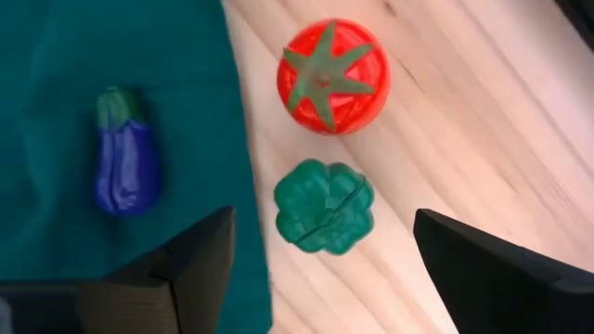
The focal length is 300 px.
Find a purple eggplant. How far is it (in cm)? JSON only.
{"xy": [125, 173], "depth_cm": 17.1}
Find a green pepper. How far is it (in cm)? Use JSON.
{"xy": [324, 206], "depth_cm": 13.8}
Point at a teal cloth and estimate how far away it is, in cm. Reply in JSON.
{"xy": [56, 110], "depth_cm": 17.6}
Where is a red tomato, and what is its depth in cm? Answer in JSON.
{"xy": [331, 76], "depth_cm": 13.5}
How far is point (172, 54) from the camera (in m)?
0.182
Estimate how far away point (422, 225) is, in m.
0.103
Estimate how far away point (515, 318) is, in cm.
6.7
